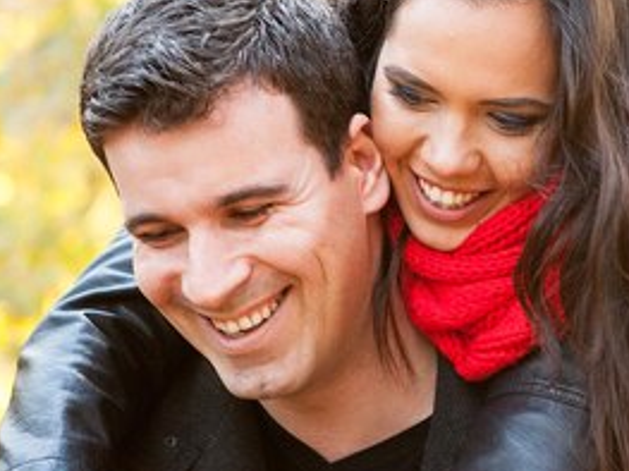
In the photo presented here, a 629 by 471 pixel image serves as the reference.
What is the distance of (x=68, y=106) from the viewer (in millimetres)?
5238

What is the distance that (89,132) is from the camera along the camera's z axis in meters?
2.80

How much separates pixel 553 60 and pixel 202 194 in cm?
67

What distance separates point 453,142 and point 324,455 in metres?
0.53

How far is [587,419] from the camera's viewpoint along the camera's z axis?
2.70 metres

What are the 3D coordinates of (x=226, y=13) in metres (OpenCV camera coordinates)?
(-0.13, -0.32, 2.78)

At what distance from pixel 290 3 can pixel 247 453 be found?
2.25 feet

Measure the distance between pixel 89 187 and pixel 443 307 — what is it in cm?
304

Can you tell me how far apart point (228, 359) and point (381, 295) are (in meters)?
0.32

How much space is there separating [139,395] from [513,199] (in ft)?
2.20

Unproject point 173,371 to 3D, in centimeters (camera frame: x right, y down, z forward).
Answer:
(-23, 22, 312)

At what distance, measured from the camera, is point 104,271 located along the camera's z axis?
327 centimetres

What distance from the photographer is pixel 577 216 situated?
2908 mm

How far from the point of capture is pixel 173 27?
9.03ft

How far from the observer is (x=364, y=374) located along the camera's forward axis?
117 inches

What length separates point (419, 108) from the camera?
120 inches

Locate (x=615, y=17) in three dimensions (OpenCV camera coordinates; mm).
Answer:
(483, -349, 3047)

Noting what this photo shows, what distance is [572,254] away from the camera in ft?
9.42
